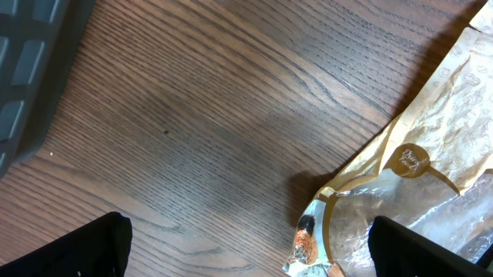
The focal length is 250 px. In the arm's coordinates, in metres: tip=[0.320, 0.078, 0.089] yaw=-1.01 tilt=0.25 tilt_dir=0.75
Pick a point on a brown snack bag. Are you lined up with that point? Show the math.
Brown snack bag: at (417, 180)
Spot straight below the gripper: (252, 156)
Offset right in the picture ≈ 0.106 m
Offset up in the picture ≈ -0.005 m
Picture right, in the arm's axes = (cos(yaw), sin(yaw)) = (cos(-1.01), sin(-1.01)) = (0.532, -0.847)
Picture up, in the arm's axes = (-sin(yaw), cos(yaw)) = (0.847, 0.532)
Move = offset right × picture right + offset up × picture up = 0.106 × (0.532, -0.847) + (-0.005) × (0.847, 0.532) = (0.052, -0.092) m
Goal = tip + move = (0.320, 0.078) + (0.052, -0.092) = (0.372, -0.014) m
Length of the move = √(0.052² + (-0.092)²) = 0.106 m
Lined up (within 0.02 m)? 0.106 ≥ 0.02, so no
